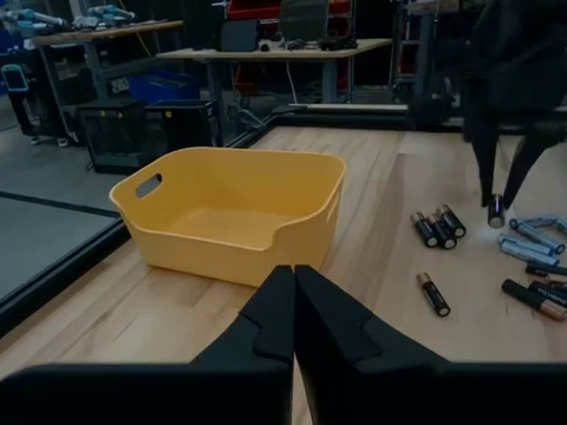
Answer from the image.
distance from the spot at (x=321, y=158) to the spot at (x=109, y=122), in meters? Tell me briefly. Answer: My estimate is 2.53 meters.
camera to the spot at (x=109, y=122) distance pls
In meters, please. Tell me briefly. Answer: 2.53 meters.
Find the real distance, not the image one, between the spot at (x=219, y=48) and the spot at (x=164, y=122). In meters, please. Tell me briefly. Answer: The distance is about 0.83 meters.
Could you check if the spot at (x=164, y=122) is closer to the camera than 1 meter? (Y/N) Answer: N
Would you say the spot at (x=321, y=158) or the spot at (x=491, y=334) is farther from the camera? Tell me briefly. Answer: The spot at (x=321, y=158), I'd say.
Estimate how far from the lens the spot at (x=232, y=117) is. In meters, please. Tell me briefly. Answer: Estimated at 3.47 meters.
